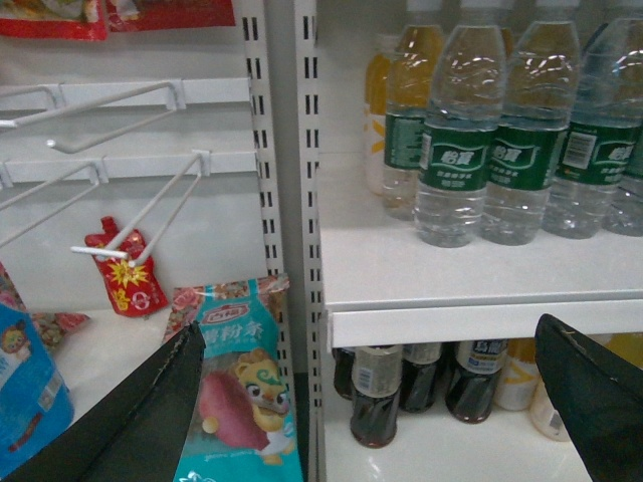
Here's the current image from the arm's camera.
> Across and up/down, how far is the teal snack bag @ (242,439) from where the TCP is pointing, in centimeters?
left 10.3 / down 33.5
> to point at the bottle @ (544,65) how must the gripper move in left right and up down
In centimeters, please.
right 17.2 / up 3.4
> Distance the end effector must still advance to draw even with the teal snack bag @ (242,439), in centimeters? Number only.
20.1
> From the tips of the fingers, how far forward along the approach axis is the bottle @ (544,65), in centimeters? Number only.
28.9
